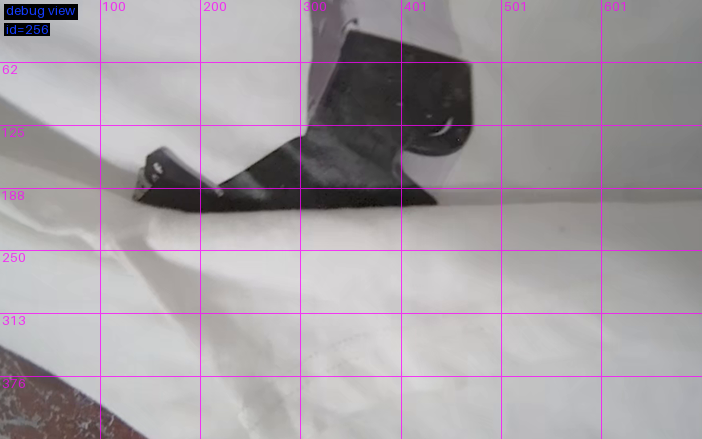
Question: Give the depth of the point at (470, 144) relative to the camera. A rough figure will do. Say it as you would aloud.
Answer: One hundred fifty-three millimetres

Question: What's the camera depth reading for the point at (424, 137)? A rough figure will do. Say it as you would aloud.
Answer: One hundred fifty-four millimetres

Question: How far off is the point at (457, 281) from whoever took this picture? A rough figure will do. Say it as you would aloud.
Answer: One hundred sixty-seven millimetres

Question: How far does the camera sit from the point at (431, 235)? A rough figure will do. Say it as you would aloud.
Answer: One hundred sixty-three millimetres

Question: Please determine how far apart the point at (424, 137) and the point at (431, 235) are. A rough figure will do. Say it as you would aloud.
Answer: Twenty-eight millimetres

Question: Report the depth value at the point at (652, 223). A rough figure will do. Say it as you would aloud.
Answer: One hundred fifty-three millimetres

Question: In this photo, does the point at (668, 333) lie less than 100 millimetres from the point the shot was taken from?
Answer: No

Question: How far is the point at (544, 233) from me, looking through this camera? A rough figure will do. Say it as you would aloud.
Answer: One hundred fifty-eight millimetres

